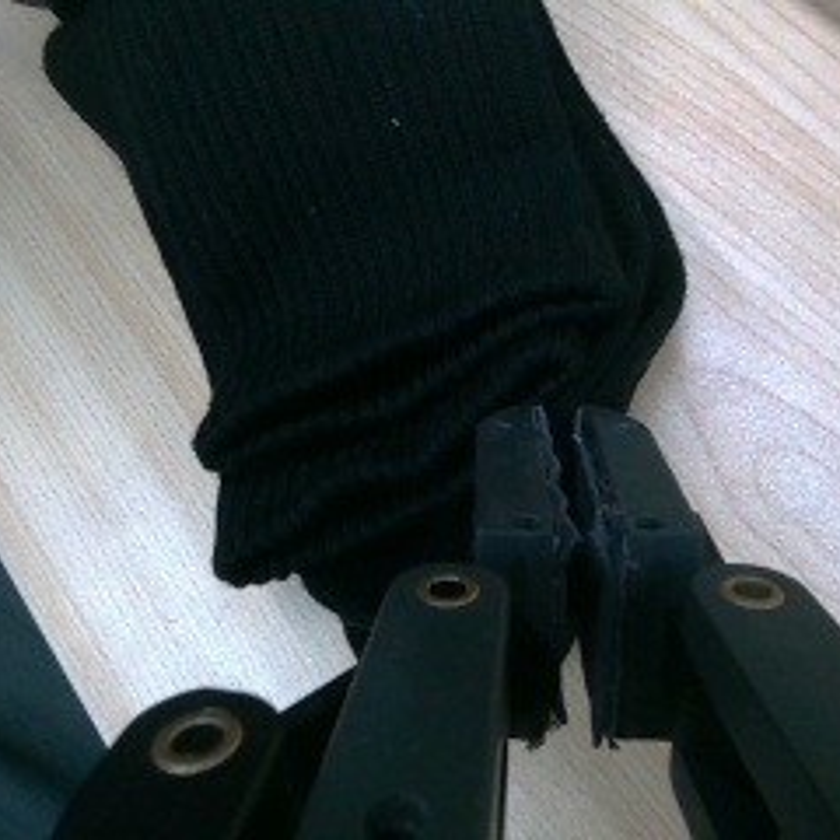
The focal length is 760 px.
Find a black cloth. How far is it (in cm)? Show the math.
Pixel: (404, 215)
Opposite edges: (191, 321), (635, 172)
Apparent size = √((635 - 191)² + (321 - 172)²) = 468 px
Real size ≈ 7.8 cm
Depth = focal length × real size / apparent size = 760 × 7.8 / 468 = 12.7 cm
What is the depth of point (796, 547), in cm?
12.7
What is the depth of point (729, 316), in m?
0.14
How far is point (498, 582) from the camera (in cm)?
6.7
